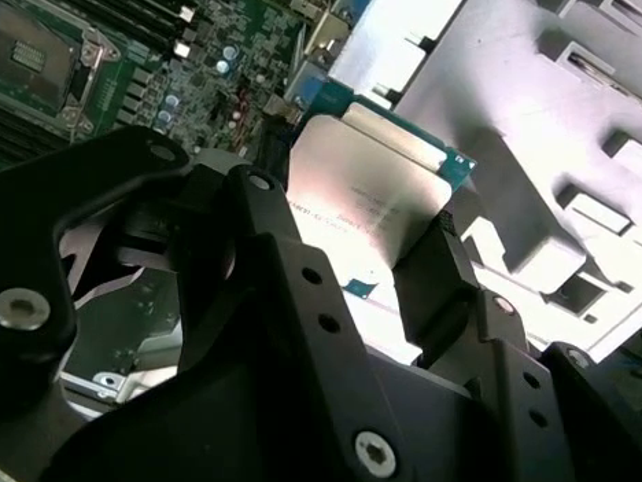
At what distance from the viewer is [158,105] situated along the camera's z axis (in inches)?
13.59

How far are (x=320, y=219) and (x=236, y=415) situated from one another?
0.088 meters

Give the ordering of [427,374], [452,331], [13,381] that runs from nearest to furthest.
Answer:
[13,381]
[427,374]
[452,331]

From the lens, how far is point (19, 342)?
6.3 cm

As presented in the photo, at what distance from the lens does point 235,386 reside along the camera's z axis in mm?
74

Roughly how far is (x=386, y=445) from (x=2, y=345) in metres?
0.047

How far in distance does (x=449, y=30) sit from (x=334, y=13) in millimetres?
145

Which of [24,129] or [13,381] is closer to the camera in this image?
[13,381]

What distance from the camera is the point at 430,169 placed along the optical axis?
0.152 m

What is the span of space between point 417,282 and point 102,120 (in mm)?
276

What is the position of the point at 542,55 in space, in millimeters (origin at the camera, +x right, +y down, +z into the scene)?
(140, -118, 347)

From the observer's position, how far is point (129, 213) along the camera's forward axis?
0.104 m

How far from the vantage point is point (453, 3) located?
0.329 meters

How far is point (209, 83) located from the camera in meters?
0.339

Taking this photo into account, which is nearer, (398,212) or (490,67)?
(398,212)

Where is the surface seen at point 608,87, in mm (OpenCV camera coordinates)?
(188, -101, 360)

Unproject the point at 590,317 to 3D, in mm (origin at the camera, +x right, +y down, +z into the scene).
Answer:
(234, 67, 481)

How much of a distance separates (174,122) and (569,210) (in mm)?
289

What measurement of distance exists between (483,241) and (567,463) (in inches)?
13.02

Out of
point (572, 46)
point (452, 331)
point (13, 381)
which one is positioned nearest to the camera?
point (13, 381)

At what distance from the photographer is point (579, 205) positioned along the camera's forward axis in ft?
1.316

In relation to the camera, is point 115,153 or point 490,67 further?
point 490,67

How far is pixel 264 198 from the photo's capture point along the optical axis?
10.9 cm
